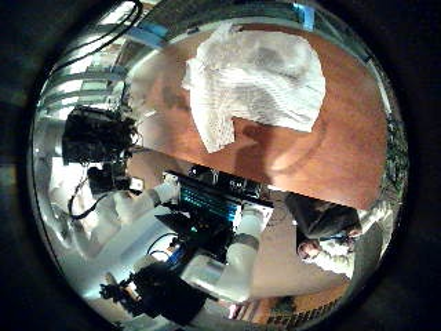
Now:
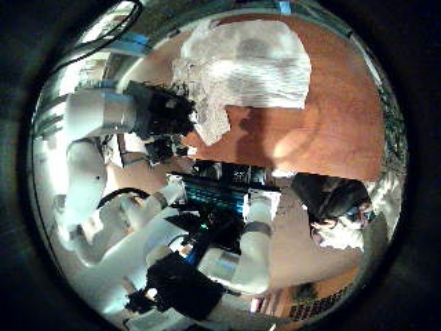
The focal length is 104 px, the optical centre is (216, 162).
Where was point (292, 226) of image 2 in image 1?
[280, 240]
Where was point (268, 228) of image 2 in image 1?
[256, 241]
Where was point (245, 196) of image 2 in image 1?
[238, 207]
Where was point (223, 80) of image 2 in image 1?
[235, 90]
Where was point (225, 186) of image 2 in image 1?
[219, 194]
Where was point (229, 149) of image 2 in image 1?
[229, 160]
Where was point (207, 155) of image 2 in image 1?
[207, 162]
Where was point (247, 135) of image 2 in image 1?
[249, 149]
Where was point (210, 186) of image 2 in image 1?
[204, 191]
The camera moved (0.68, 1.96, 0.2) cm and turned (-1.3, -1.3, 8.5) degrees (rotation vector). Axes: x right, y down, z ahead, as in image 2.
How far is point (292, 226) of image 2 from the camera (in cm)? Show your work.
In image 1: (280, 240)
Lens distortion: too large to triangulate
Estimated depth ≈ 105.0 cm
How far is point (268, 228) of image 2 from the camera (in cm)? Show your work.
In image 1: (256, 241)
Lens distortion: too large to triangulate
Estimated depth ≈ 26.0 cm
